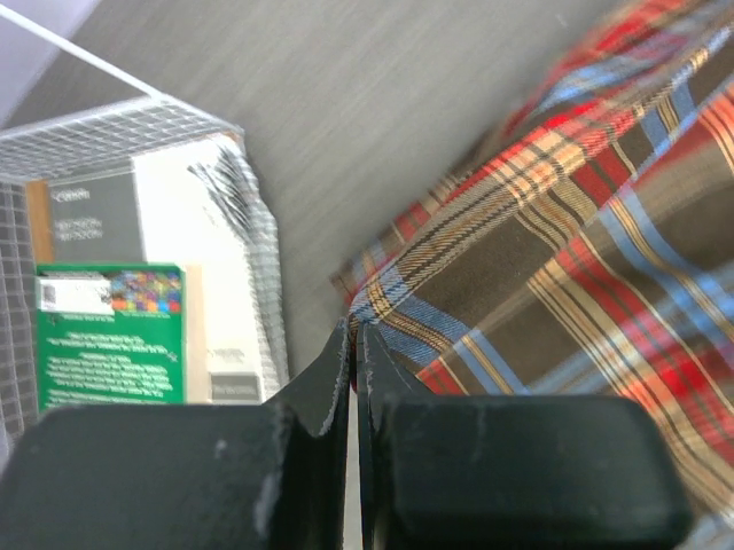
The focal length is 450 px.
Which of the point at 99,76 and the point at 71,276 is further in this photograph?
the point at 99,76

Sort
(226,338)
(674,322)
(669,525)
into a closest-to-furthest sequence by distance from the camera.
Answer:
(669,525), (674,322), (226,338)

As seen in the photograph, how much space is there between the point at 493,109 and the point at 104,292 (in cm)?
27.5

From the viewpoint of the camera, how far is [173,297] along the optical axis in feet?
0.92

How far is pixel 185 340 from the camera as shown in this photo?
28.0 cm

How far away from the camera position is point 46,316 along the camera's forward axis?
30.9 cm

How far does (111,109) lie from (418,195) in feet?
0.60

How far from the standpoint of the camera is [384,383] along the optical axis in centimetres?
9.5

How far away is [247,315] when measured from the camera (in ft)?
0.92

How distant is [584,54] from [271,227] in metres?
0.21

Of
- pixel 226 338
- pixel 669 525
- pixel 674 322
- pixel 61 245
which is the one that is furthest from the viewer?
pixel 61 245

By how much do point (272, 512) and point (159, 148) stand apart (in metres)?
0.31

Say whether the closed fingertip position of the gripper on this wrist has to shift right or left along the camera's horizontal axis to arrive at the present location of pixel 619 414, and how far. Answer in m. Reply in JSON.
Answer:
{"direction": "right", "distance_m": 0.023}

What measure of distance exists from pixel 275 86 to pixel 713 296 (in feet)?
0.96

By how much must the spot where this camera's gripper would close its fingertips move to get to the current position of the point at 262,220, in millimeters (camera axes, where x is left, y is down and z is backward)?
(65, -55, -141)

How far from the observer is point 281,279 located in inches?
12.24

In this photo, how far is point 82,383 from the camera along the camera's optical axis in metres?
0.30

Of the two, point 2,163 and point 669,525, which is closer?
point 669,525

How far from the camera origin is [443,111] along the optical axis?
27.9cm

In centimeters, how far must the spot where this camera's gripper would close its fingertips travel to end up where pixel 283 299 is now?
17.1

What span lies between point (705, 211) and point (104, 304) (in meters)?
0.36

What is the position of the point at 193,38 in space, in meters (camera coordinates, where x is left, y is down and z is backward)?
(0.127, -0.174, -0.324)

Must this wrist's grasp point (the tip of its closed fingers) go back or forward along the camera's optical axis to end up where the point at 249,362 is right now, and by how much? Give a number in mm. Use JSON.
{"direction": "forward", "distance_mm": 138}

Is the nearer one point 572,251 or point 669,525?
point 669,525

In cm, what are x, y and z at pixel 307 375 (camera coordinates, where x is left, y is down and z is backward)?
(1.3, 2.2, -10.0)

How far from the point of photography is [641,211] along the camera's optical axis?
0.798 feet

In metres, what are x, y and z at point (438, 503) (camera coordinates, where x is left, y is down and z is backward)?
(-0.005, 0.017, -0.033)
